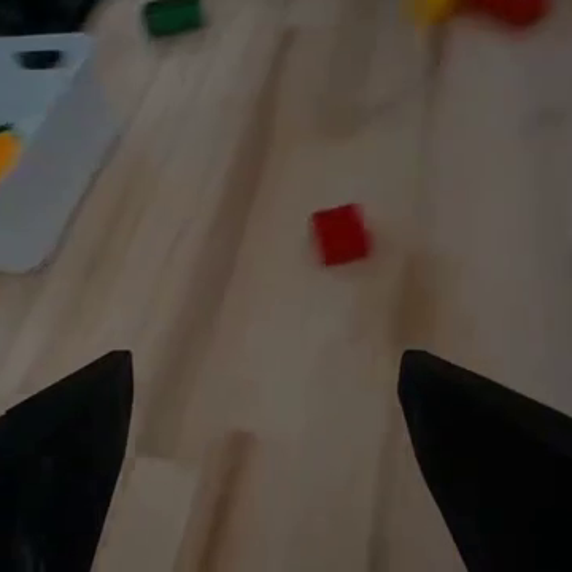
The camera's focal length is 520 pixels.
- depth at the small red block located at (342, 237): 33 centimeters
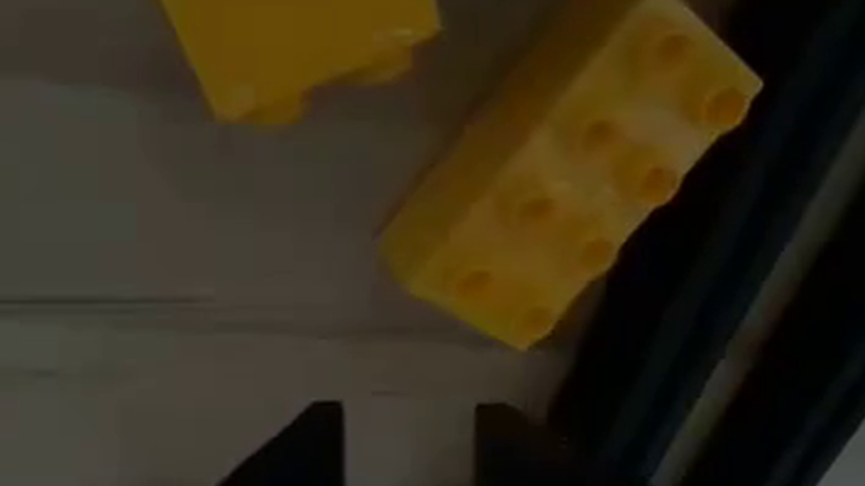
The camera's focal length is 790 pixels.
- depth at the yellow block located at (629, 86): 13 centimeters
